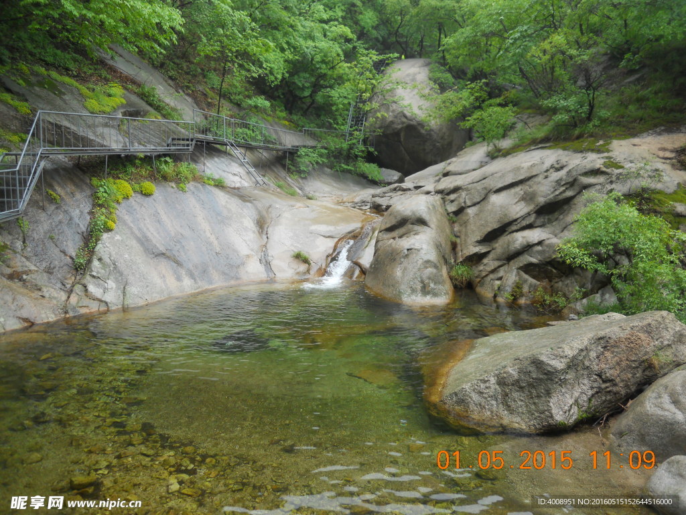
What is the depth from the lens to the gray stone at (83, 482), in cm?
376.8
